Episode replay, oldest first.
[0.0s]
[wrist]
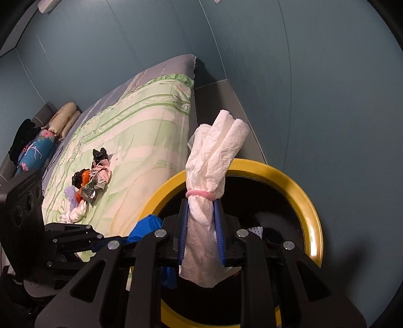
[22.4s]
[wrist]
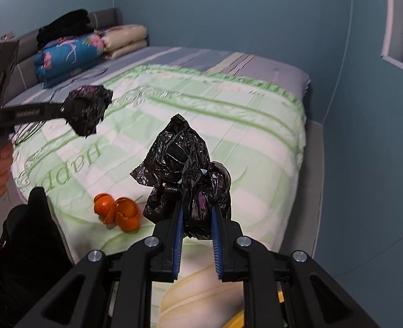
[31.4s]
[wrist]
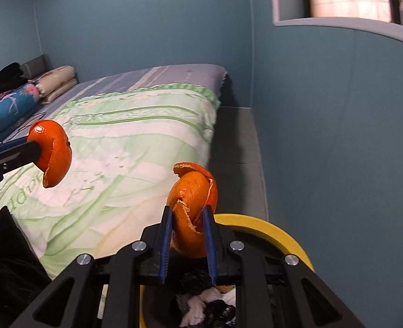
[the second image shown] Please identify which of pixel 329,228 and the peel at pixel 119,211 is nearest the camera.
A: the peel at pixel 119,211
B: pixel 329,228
A: the peel at pixel 119,211
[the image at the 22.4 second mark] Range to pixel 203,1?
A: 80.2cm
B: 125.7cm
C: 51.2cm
B: 125.7cm
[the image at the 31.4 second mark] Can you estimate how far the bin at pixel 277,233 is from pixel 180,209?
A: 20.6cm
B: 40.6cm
A: 20.6cm
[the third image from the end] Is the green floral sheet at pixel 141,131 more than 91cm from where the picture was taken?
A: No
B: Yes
A: No
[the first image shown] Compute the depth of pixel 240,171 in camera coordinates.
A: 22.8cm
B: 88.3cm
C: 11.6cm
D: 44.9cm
A: 22.8cm
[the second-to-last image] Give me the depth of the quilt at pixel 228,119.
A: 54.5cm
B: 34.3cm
A: 54.5cm
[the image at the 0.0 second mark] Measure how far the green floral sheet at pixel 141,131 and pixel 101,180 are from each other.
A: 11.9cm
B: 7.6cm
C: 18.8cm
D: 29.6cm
C: 18.8cm
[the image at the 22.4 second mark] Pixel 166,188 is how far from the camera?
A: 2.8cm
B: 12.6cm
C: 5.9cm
B: 12.6cm
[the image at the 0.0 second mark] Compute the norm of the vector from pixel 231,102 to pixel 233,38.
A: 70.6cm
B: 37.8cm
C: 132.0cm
A: 70.6cm
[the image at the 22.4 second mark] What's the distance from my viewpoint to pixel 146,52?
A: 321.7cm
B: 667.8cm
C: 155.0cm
C: 155.0cm
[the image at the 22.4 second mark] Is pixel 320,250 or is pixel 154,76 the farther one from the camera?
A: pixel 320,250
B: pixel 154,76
B: pixel 154,76
